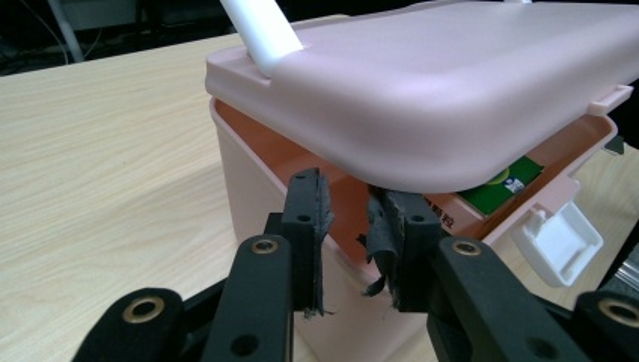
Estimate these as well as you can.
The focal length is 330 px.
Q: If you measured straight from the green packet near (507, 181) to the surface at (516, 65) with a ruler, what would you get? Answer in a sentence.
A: Between the green packet near (507, 181) and the surface at (516, 65), the distance is 5.9 in.
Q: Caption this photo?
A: A black gripper reaches toward a pink box with its lid partly open.
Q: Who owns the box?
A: Can't tell from a photo.
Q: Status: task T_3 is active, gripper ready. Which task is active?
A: T_3
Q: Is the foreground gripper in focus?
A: Yes, it looks fairly sharp.
